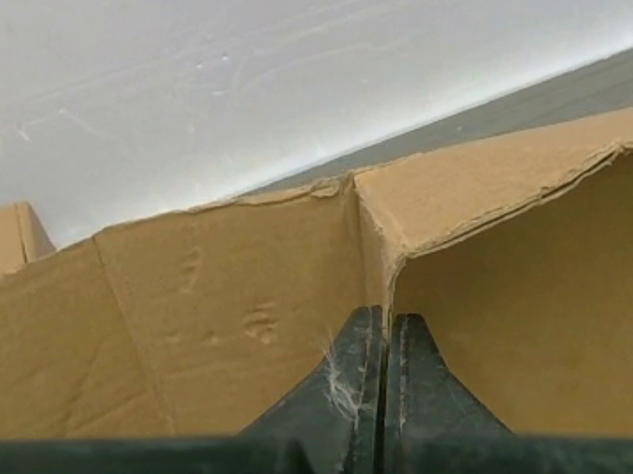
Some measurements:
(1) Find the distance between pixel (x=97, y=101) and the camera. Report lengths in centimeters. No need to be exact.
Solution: 45 centimeters
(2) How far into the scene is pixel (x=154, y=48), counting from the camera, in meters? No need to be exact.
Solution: 0.44 meters
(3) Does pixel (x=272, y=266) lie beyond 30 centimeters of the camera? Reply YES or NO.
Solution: NO
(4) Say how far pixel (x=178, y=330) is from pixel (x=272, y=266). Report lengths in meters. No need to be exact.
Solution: 0.03 meters
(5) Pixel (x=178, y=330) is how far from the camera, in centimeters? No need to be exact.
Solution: 20 centimeters
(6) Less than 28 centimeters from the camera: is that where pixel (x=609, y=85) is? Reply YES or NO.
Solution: NO
